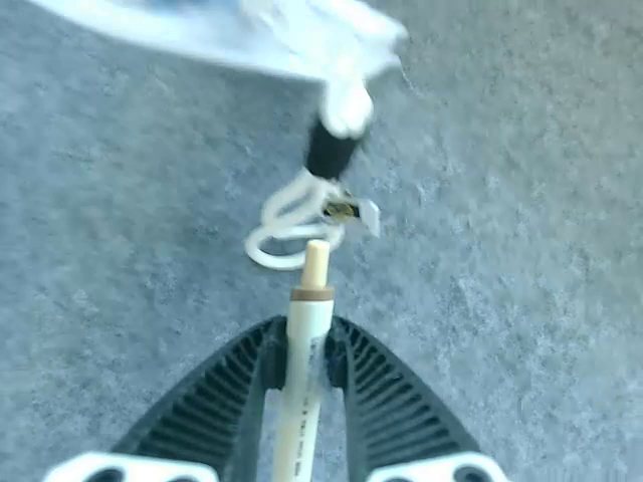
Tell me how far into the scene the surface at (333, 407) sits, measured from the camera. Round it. 0.22 meters
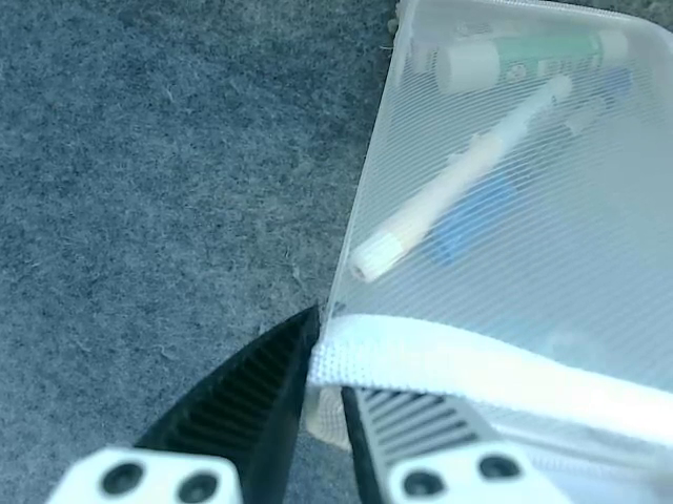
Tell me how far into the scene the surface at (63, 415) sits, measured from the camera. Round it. 0.25 meters
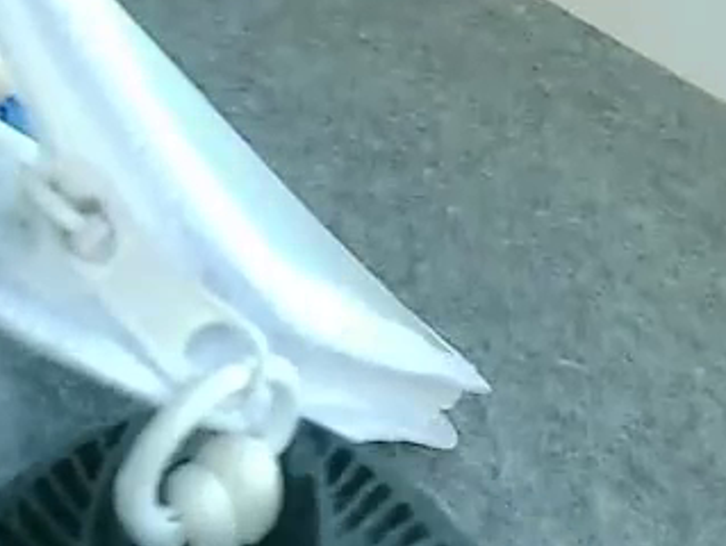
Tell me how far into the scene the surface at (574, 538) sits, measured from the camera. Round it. 0.27 meters
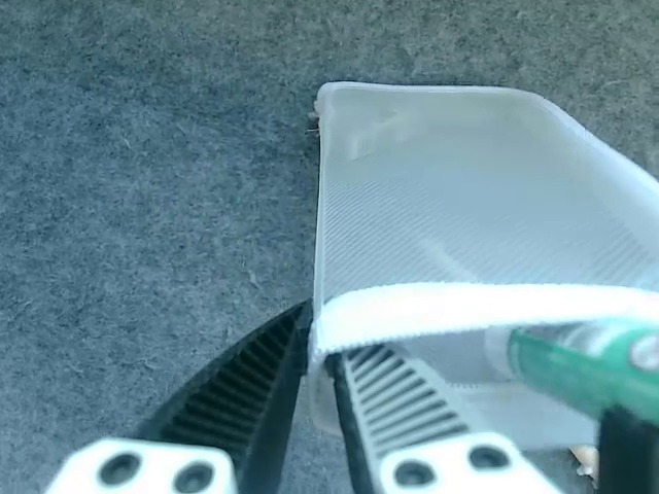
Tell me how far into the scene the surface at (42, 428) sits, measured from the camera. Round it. 0.28 meters
